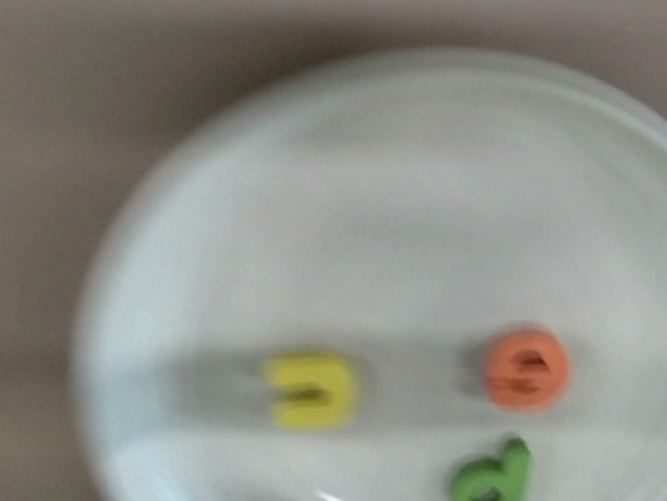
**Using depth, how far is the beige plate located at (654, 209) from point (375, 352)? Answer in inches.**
3.7in.

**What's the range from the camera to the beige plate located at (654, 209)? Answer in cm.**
20.4cm.

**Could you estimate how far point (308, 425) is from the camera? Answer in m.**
0.229m.

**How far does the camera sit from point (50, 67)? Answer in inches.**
8.2in.

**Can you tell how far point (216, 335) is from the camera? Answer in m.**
0.228m.

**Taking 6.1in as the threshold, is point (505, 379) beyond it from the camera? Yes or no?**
Yes.

